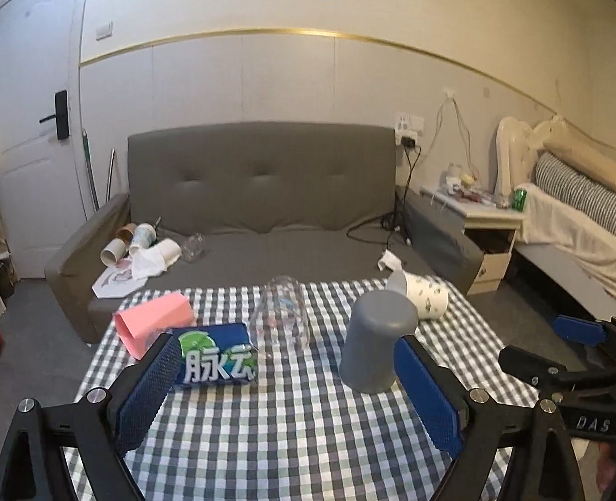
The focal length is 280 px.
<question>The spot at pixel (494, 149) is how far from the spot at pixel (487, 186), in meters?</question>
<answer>Roughly 0.238 m</answer>
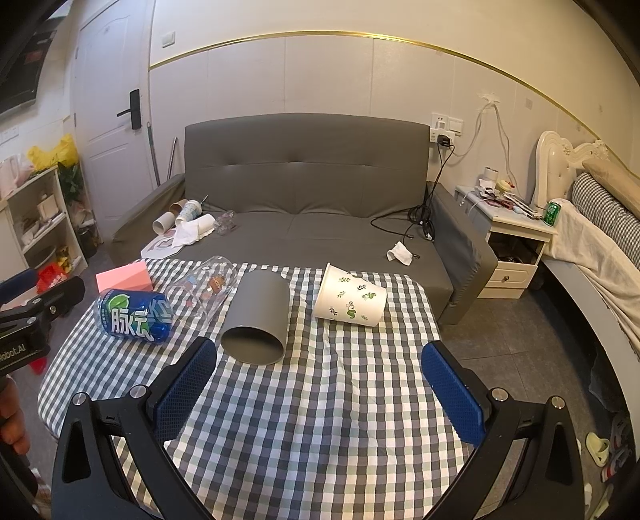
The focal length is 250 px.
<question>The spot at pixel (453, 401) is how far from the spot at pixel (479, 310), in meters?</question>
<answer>Roughly 1.209 m</answer>
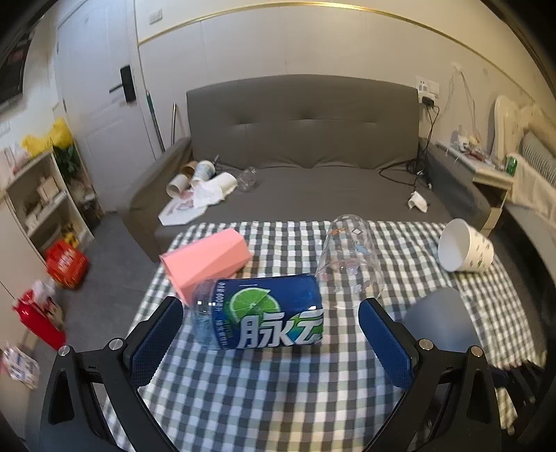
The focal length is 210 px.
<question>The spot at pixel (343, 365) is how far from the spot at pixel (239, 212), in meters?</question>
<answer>Roughly 0.626 m</answer>
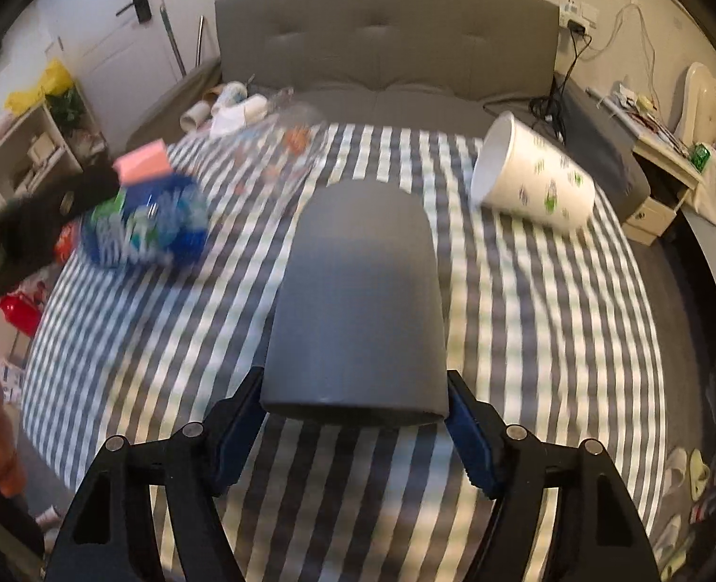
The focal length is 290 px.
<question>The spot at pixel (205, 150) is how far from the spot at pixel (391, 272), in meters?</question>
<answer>Roughly 0.302 m</answer>
